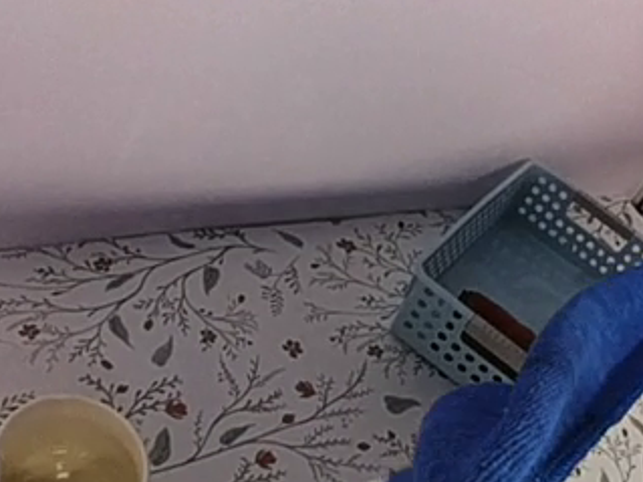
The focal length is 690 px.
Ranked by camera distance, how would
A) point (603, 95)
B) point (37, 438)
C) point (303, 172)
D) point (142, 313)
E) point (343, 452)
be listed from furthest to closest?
point (603, 95) → point (303, 172) → point (142, 313) → point (343, 452) → point (37, 438)

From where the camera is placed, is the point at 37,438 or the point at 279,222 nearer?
the point at 37,438

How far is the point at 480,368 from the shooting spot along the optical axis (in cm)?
55.3

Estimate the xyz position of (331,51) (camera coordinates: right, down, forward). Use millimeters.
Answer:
(6, -153, 544)

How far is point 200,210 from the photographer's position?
2.016ft

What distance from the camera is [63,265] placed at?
0.55 metres

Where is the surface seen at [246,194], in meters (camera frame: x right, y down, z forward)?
(-0.068, -0.042, 0.623)

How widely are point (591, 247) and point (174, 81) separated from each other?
0.50 m

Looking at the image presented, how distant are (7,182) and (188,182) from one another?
0.16 metres

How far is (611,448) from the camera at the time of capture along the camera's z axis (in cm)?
58.0

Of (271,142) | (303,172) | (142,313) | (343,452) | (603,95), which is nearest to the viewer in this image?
(343,452)

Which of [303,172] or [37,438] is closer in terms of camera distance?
[37,438]

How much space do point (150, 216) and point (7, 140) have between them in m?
0.16

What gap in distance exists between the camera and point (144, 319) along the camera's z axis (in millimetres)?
536

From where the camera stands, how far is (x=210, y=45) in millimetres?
493

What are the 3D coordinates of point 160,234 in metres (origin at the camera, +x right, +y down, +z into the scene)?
(-0.145, -0.005, 0.609)

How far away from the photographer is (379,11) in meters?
0.53

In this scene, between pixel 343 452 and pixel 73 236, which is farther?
pixel 73 236

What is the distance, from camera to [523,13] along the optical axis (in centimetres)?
59.1

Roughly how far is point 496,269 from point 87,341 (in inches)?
16.65

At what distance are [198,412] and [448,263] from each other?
0.29 m

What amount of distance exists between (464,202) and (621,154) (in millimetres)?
258

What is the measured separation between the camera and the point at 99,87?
0.48 meters
